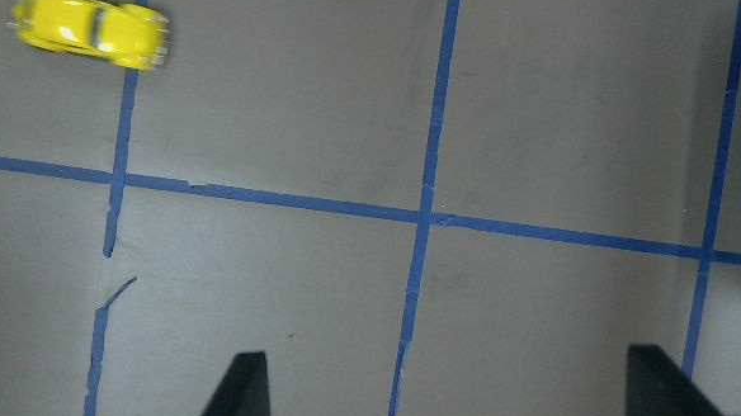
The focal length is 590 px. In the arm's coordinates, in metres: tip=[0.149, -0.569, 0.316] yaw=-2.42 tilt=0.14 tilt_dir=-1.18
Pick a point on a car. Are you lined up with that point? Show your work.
Car: pixel (55, 20)
Spot straight below the gripper: (399, 227)
Gap right in the picture ~ -0.256 m
Gap up in the picture ~ 0.164 m
Picture right, in the arm's axes = (cos(yaw), sin(yaw)) = (cos(-2.42), sin(-2.42)) = (-0.751, -0.661)
Picture up, in the arm's axes = (-sin(yaw), cos(yaw)) = (0.661, -0.751)
Move = gap right * picture right + gap up * picture up = -0.256 * (-0.751, -0.661) + 0.164 * (0.661, -0.751) = (0.301, 0.046) m
New position = tip + move = (0.149, -0.569) + (0.301, 0.046) = (0.450, -0.523) m
Distance to move = sqrt(0.301**2 + 0.046**2) = 0.304 m
Lined up (within 0.02 m)? 0.304 >= 0.02, so no
